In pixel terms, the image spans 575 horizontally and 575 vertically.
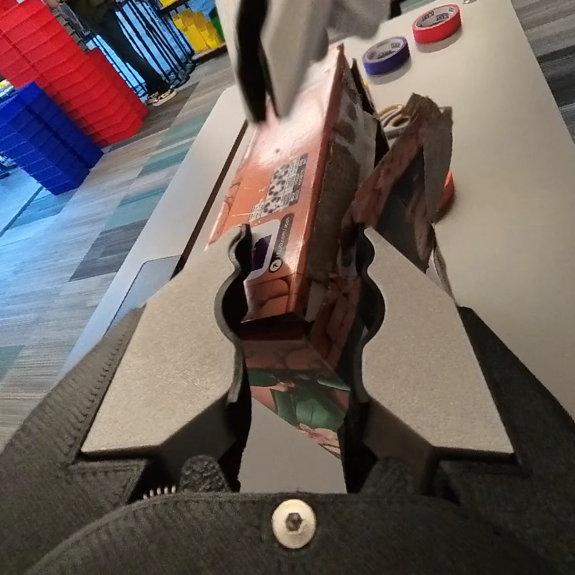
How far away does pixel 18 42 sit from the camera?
3321mm

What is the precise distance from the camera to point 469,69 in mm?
604

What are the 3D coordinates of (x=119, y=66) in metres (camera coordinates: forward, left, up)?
(4.329, 1.947, 2.626)

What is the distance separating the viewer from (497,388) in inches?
2.83

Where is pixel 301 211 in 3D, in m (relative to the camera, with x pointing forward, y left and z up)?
(0.145, -0.006, 0.031)

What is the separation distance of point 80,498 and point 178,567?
0.070 ft

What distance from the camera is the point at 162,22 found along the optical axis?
4.274 metres

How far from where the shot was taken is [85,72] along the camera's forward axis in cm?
351.9

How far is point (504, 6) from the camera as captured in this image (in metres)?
0.666

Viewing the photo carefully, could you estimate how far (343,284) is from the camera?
0.142m

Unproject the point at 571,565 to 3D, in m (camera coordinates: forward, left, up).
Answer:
(0.050, -0.038, -0.036)

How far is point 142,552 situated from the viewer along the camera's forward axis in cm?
5.1

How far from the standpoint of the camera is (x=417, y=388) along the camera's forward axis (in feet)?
0.239
